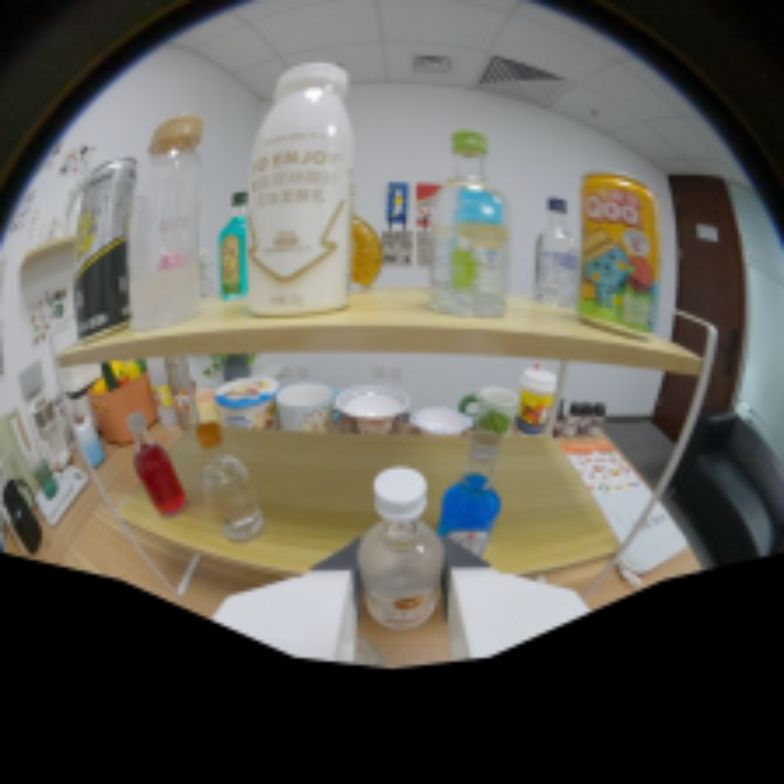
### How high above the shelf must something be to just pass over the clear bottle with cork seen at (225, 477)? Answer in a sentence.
The top of the clear bottle with cork seen at (225, 477) is 9.6cm above the shelf.

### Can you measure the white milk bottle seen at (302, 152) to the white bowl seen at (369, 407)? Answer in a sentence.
As the crow flies, the white milk bottle seen at (302, 152) to the white bowl seen at (369, 407) is 54.1cm.

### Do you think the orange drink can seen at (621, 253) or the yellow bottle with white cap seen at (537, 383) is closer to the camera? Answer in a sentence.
Comparing the orange drink can seen at (621, 253) with the yellow bottle with white cap seen at (537, 383), the nearer to the camera is the orange drink can.

